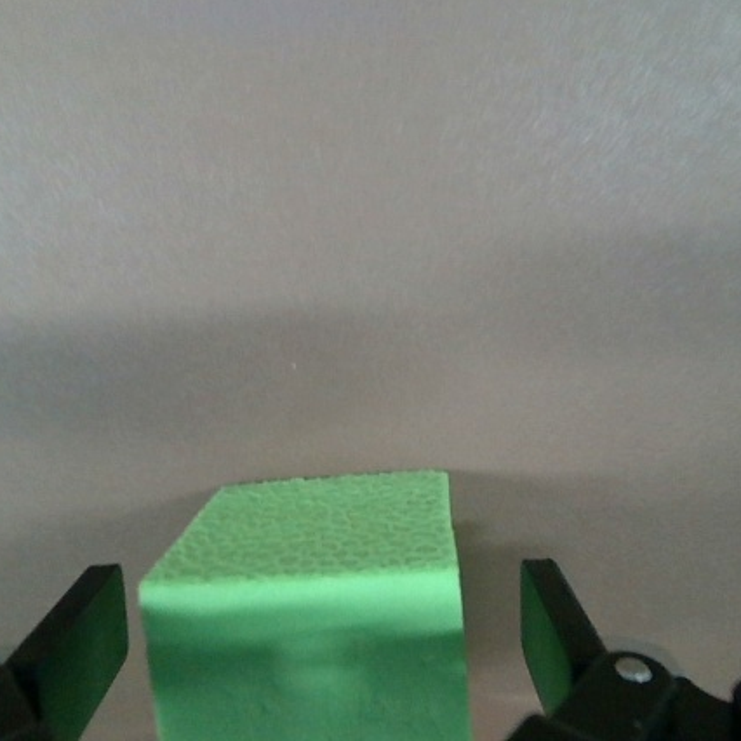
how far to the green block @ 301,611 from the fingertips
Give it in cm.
4.4

